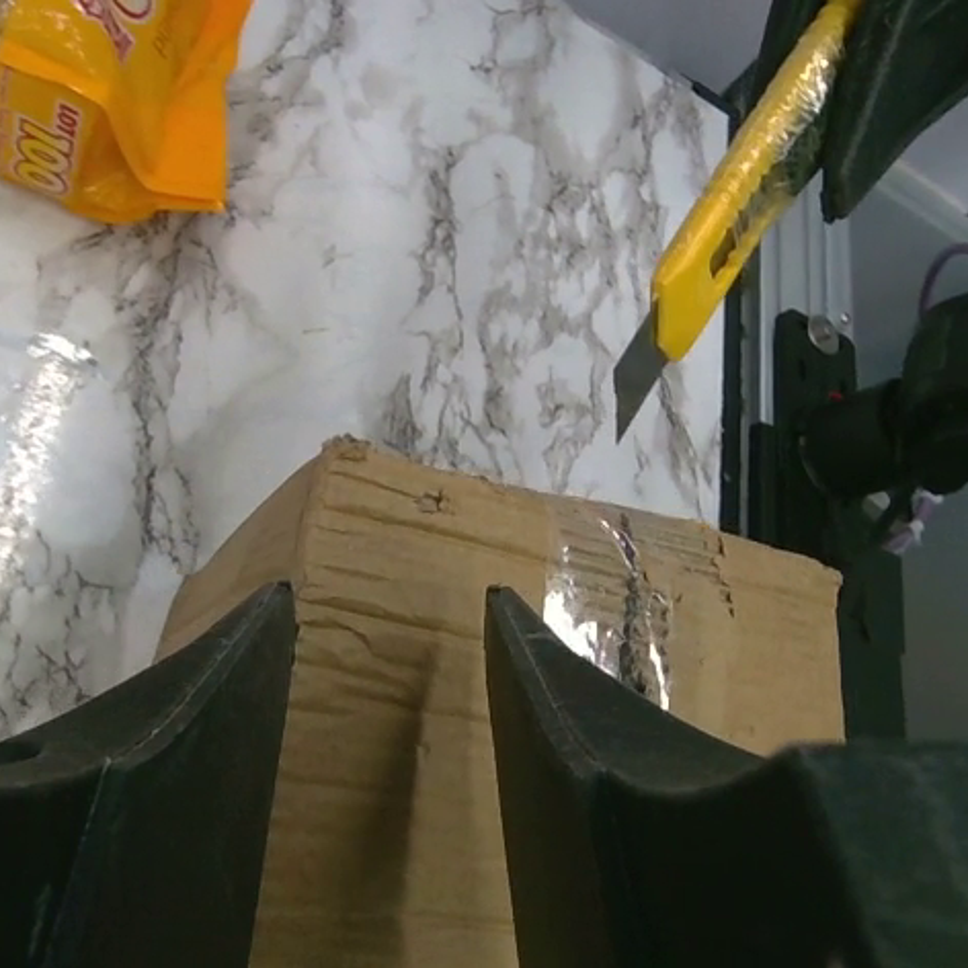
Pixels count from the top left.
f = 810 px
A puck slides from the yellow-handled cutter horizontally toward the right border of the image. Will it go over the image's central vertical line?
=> no
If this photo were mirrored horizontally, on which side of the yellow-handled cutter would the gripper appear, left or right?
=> right
